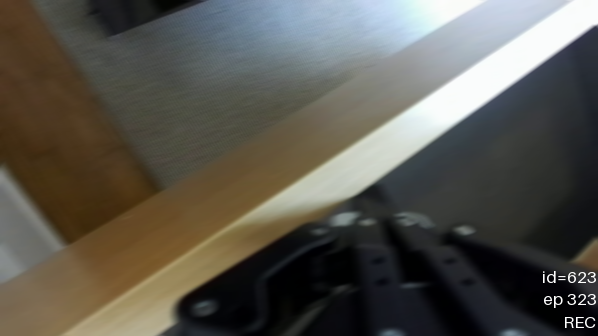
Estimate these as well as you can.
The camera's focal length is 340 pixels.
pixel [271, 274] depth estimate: 10cm
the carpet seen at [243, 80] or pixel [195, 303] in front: Pixel [195, 303]
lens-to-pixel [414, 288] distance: 9cm
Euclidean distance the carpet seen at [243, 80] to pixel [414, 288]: 78cm
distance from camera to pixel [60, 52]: 68cm
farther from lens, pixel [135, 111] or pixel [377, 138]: Pixel [135, 111]
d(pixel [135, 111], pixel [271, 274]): 75cm
